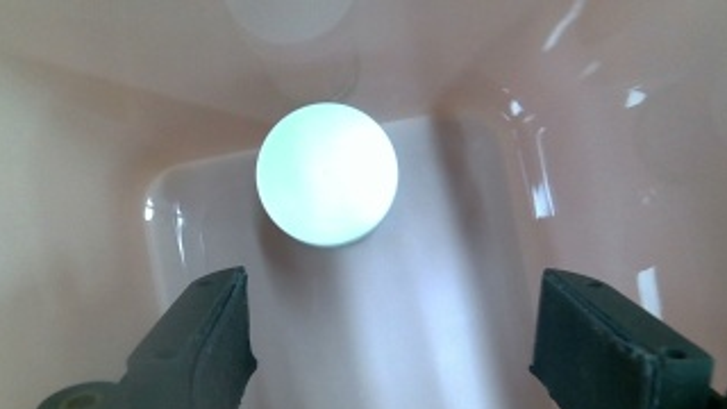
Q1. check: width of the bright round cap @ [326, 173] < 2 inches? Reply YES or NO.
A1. YES

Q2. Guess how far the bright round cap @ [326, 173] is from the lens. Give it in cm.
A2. Roughly 13.5 centimeters

